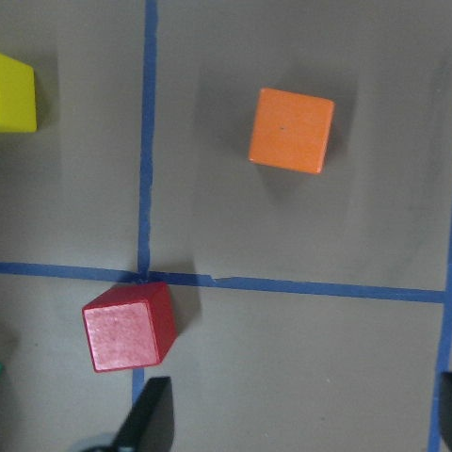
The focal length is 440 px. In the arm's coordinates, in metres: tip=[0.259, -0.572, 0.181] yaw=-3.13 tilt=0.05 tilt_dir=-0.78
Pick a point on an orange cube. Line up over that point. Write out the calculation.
Orange cube: at (292, 124)
Where the gripper would land: (294, 285)
Offset right in the image: about -0.001 m
Offset up in the image: about 0.117 m
Image right, in the arm's axes = (cos(yaw), sin(yaw)) = (cos(-3.13), sin(-3.13)) = (-1.000, -0.012)
Image up, in the arm's axes = (-sin(yaw), cos(yaw)) = (0.012, -1.000)
Move = offset right * image right + offset up * image up = -0.001 * (-1.000, -0.012) + 0.117 * (0.012, -1.000) = (0.002, -0.117) m
Goal = tip + move = (0.259, -0.572) + (0.002, -0.117) = (0.261, -0.689) m
Length of the move = sqrt(0.002^2 + (-0.117)^2) = 0.117 m
Lined up to begin with (within 0.02 m)? 0.117 >= 0.02, so no
